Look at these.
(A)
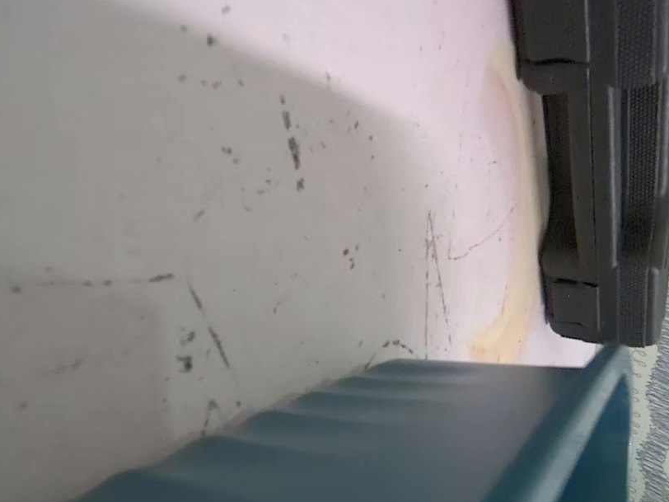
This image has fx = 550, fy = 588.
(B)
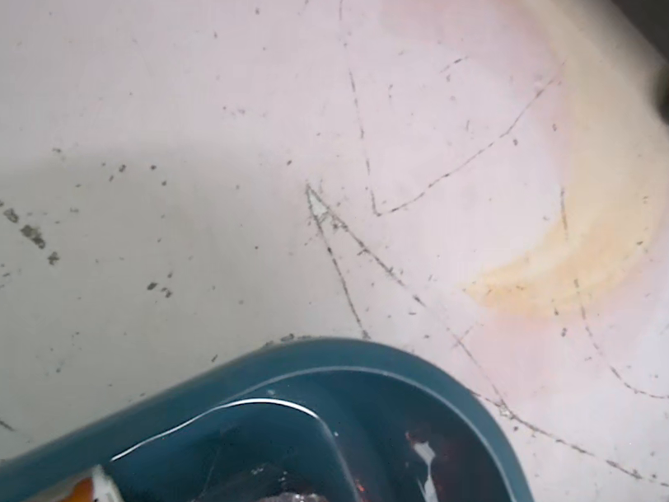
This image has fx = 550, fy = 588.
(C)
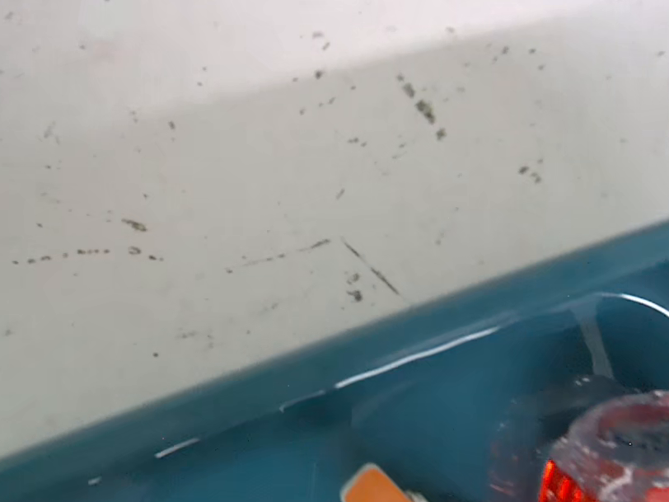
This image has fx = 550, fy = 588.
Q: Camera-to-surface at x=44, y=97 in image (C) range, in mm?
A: Looks like 137 millimetres.
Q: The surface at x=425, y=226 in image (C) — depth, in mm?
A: About 149 millimetres.
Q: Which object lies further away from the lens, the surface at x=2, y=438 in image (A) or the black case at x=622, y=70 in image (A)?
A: The farther one is the black case at x=622, y=70 in image (A).
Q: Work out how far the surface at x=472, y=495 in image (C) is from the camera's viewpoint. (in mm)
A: The camera is 144 millimetres from the surface at x=472, y=495 in image (C).
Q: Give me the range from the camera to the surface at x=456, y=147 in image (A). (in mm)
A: That's 204 millimetres.
